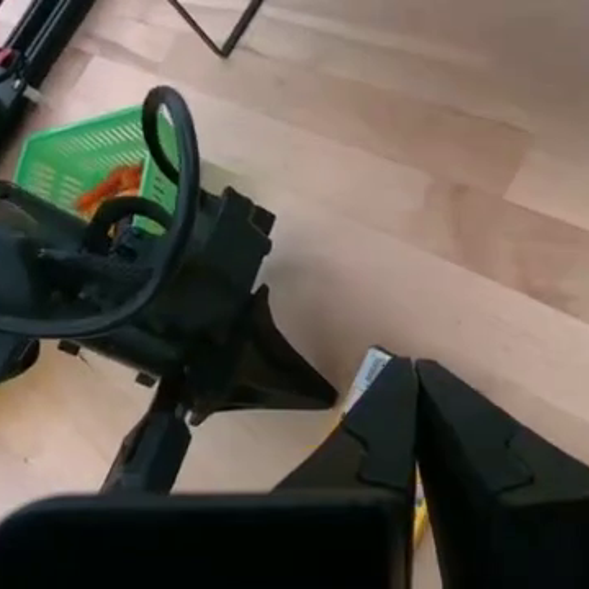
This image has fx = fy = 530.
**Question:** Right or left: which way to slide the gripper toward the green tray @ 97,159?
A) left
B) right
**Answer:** A) left

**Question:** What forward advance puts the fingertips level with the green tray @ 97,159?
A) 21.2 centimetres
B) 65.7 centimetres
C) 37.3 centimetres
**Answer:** C) 37.3 centimetres

